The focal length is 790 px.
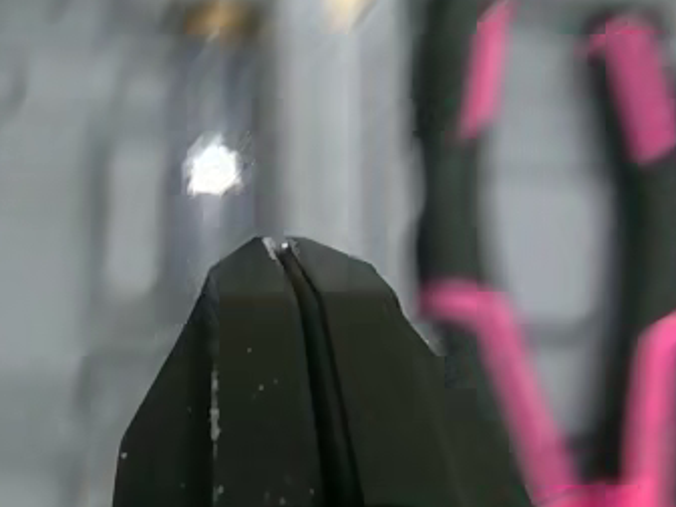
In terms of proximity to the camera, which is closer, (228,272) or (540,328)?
(228,272)

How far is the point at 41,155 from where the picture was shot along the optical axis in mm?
126

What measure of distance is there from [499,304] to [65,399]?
6.9 cm

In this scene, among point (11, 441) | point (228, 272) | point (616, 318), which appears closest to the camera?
point (228, 272)

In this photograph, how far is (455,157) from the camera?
0.13m

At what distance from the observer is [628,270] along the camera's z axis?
0.462 feet

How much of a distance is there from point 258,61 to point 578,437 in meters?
0.08

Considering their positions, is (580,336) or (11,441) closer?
(11,441)

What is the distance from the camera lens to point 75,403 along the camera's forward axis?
11.8cm

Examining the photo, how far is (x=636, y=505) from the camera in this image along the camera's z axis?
12.3 centimetres

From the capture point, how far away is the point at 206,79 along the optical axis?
12.7 cm

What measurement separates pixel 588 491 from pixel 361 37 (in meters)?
0.08

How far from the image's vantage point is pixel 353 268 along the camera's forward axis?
0.279 feet

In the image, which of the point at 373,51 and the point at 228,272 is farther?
the point at 373,51

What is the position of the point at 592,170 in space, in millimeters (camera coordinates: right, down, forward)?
(46, -15, 151)

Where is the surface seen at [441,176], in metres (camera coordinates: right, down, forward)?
(0.016, -0.013, 0.131)

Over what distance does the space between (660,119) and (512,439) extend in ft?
0.20

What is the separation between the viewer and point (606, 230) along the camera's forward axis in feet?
0.48

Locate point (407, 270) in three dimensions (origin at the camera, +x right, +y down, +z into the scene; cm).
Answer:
(1.0, 0.3, 12.6)

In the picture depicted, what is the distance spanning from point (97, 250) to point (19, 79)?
3.5cm

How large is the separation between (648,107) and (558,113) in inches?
0.64

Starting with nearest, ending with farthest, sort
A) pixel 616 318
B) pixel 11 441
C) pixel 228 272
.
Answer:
pixel 228 272
pixel 11 441
pixel 616 318

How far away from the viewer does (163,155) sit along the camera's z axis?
0.12 meters
